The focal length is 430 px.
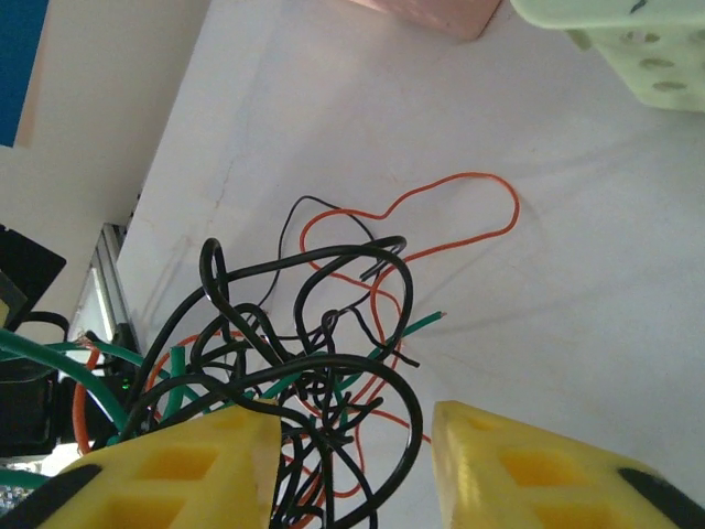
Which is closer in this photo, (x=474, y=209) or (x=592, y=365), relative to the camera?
(x=592, y=365)

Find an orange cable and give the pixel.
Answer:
(469, 240)

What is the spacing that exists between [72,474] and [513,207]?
16.8 centimetres

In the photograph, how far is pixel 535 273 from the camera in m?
0.168

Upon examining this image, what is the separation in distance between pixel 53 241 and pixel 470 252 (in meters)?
0.636

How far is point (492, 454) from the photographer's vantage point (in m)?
0.068

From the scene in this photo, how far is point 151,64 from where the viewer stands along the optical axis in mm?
555

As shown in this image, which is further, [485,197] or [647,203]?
[485,197]

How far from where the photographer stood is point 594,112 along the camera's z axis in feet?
0.528

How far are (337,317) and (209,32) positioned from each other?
37.5 cm

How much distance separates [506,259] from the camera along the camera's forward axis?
0.582ft

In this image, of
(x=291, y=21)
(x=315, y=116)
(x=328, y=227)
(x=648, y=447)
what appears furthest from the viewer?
(x=291, y=21)

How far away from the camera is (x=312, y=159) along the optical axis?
286 mm

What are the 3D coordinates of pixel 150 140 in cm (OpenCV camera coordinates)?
(-28.1, -17.5, 60.6)

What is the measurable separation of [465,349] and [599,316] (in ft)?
0.179

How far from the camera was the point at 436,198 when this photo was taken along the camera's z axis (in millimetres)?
208

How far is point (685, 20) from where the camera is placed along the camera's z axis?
0.073 m

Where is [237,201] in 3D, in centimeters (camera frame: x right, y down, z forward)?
(-9.2, -5.2, 35.3)
